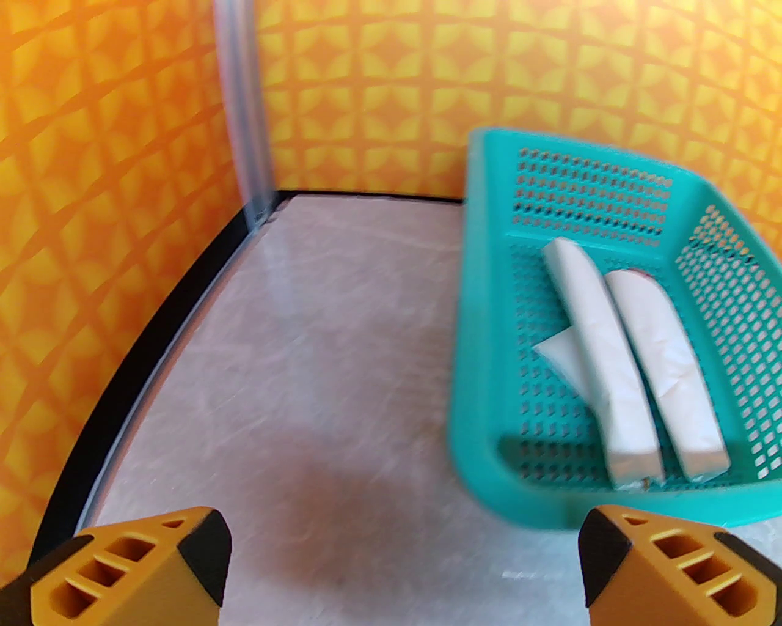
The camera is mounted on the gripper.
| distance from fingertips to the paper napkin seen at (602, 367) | 0.189 meters |
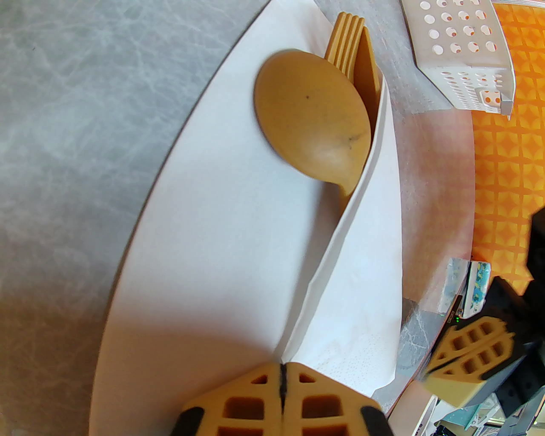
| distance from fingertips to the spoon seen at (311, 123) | 0.077 meters |
